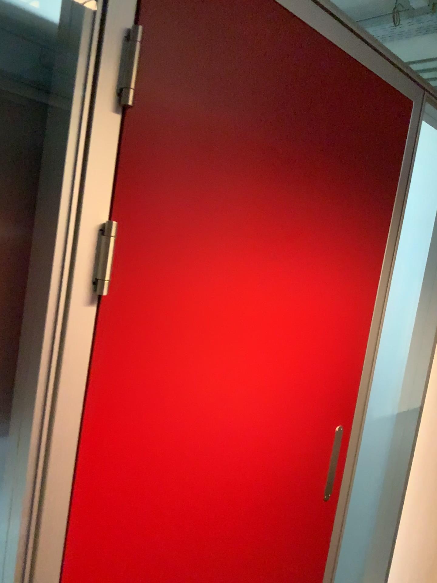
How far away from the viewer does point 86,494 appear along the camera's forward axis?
856 mm

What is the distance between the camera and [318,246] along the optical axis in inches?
47.9

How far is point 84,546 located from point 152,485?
161mm

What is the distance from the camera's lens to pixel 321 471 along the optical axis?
1415mm

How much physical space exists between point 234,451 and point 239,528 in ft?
0.72

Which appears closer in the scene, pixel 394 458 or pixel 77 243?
pixel 77 243

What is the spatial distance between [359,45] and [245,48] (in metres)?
0.39

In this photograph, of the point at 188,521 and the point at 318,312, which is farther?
the point at 318,312

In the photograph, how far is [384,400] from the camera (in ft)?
6.40

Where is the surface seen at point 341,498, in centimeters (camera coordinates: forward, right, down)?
(153, 39, 67)

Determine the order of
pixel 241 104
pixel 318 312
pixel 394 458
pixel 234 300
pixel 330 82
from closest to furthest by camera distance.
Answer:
pixel 241 104 → pixel 234 300 → pixel 330 82 → pixel 318 312 → pixel 394 458

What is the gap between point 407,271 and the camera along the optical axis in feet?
6.02

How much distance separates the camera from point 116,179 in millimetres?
793

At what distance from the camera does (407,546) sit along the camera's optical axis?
2.07 metres

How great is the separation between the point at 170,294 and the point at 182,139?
28 cm

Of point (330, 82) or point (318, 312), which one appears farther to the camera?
point (318, 312)

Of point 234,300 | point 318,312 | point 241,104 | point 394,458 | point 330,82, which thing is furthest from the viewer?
point 394,458

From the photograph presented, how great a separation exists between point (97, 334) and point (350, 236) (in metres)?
0.78

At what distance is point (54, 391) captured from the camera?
0.78m

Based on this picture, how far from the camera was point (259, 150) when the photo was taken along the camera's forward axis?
1011mm

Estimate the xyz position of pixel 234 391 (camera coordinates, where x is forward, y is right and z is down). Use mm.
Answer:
(1089, 38, 239)

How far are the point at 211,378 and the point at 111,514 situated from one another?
321 mm

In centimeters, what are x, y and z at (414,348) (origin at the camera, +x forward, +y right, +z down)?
(190, 77, 25)
